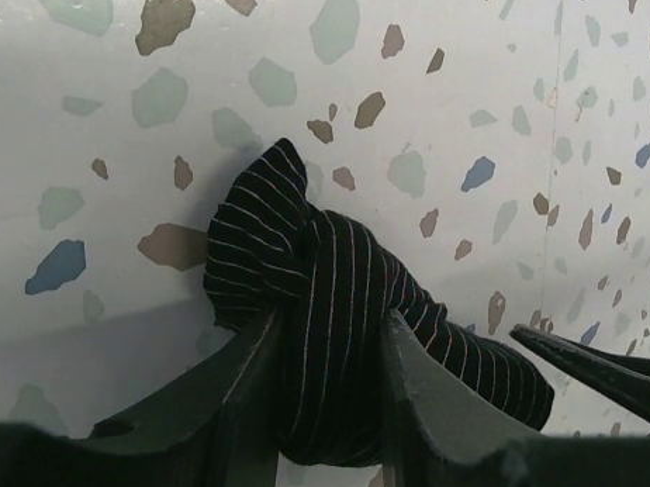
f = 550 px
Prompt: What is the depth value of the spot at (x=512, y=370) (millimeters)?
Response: Its depth is about 161 mm.

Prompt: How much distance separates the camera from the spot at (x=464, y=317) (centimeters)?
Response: 22.8 cm from the camera.

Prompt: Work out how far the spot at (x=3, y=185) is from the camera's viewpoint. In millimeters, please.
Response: Depth: 123 mm.

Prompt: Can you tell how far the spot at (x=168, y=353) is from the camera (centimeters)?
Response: Somewhere near 15.6 cm.

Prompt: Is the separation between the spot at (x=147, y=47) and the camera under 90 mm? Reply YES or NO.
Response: NO

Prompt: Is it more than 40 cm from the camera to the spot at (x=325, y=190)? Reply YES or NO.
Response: NO

